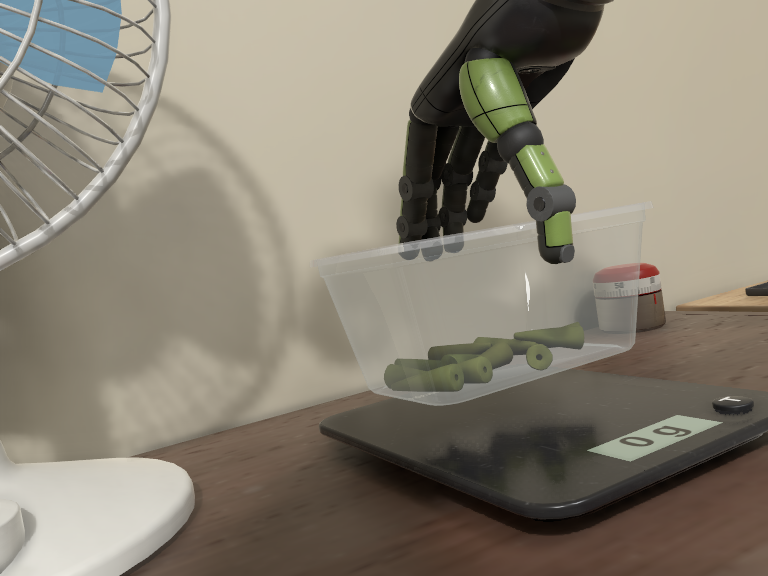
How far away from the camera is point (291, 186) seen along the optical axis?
558 millimetres

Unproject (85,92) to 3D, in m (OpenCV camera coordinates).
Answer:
(-0.210, -0.137, 0.485)

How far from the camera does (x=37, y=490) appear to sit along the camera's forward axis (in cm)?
32.4

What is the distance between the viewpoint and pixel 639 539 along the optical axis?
252 mm

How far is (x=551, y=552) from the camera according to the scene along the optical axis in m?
0.253

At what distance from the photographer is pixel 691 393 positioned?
1.189ft

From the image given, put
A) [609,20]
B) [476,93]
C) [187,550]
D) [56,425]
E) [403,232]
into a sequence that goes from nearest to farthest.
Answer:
1. [187,550]
2. [476,93]
3. [403,232]
4. [56,425]
5. [609,20]

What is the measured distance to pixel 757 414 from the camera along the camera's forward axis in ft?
1.027

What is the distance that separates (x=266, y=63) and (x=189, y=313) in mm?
207

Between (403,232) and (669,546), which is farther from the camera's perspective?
(403,232)

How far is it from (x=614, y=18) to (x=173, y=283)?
1.786 ft

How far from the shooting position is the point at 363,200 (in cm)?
59.0

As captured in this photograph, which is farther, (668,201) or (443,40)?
(668,201)

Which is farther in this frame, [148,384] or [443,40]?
[443,40]

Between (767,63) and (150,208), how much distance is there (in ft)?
2.567

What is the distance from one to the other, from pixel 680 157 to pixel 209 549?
2.260 feet

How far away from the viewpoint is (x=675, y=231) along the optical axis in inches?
30.74

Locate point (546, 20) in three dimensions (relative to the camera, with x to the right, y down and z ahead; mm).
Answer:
(76, -125, 322)

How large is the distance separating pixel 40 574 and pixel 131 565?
3.7 centimetres

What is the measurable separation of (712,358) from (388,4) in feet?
1.295

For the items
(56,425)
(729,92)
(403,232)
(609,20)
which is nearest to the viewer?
(403,232)

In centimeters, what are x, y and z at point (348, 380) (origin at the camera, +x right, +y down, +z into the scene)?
(-3.0, 7.8, 57.9)

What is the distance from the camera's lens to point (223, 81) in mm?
533
